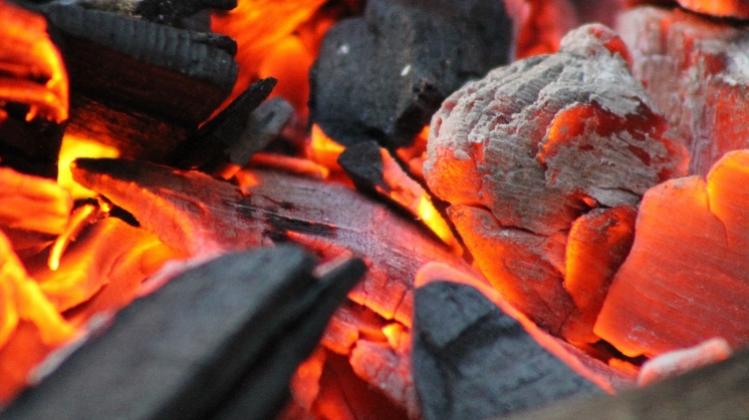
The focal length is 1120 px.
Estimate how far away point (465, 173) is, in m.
0.221
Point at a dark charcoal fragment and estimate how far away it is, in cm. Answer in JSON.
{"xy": [409, 48], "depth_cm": 26.4}
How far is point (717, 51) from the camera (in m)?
0.245
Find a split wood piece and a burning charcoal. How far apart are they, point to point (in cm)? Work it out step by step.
Split wood piece: pixel (269, 220), depth ≈ 23.4 cm
Burning charcoal: pixel (551, 172), depth ≈ 21.7 cm
Gap in the image plane ≈ 5.6 cm
Depth gap = 23.4 - 21.7 = 1.7 cm
Straight-line distance = √(gap in the image plane² + depth gap²) = √(5.6² + 1.7²) = 5.9 cm
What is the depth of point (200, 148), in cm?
24.4
